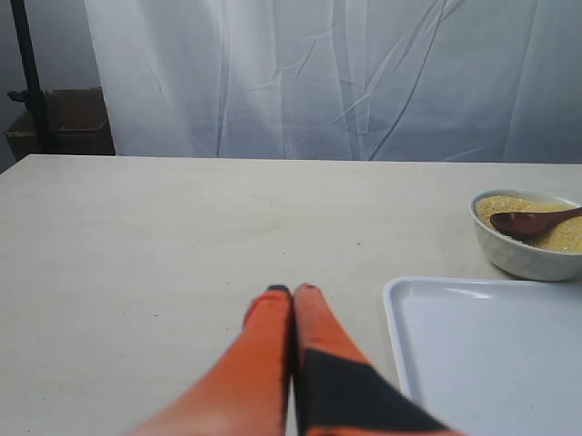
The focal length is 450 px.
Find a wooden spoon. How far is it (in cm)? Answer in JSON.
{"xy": [532, 222], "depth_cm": 47.9}
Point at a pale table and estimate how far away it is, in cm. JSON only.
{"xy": [164, 254], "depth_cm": 49.6}
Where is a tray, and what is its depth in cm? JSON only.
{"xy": [491, 355], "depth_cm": 36.7}
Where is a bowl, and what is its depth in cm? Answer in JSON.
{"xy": [523, 258], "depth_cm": 42.7}
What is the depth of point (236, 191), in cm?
63.5
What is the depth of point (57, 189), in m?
0.64
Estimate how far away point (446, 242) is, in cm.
51.8
